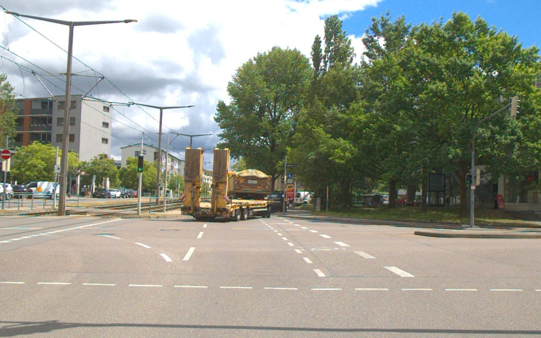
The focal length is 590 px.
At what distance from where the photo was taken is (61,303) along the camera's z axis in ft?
25.1

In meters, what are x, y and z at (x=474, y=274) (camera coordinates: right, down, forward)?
(3.72, 1.83, 10.74)

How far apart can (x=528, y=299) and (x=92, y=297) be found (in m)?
6.04

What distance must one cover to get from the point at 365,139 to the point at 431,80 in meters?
6.55

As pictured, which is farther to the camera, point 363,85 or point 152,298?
point 363,85

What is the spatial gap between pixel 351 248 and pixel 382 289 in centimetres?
670

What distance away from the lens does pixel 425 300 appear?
26.5ft

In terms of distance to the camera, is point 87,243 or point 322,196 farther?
point 322,196

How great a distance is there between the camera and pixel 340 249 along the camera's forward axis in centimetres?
1516

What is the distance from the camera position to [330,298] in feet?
26.7

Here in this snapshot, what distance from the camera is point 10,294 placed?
814 cm

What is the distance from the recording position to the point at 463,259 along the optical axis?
13.1m

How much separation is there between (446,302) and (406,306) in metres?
0.66

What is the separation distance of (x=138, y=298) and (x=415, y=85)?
3625cm

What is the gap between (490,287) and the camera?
9.27m

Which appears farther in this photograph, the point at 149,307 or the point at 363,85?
the point at 363,85

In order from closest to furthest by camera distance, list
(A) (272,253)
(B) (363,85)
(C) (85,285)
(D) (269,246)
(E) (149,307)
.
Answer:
(E) (149,307)
(C) (85,285)
(A) (272,253)
(D) (269,246)
(B) (363,85)

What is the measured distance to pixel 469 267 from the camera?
11.5 metres

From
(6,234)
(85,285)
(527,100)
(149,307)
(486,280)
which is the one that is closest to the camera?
(149,307)

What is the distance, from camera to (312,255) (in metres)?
13.7

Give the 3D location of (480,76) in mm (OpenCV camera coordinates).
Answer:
(12478, -5235, 35077)

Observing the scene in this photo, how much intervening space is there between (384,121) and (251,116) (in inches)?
1608

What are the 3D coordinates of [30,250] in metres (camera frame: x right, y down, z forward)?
(-5.53, 1.80, 13.70)
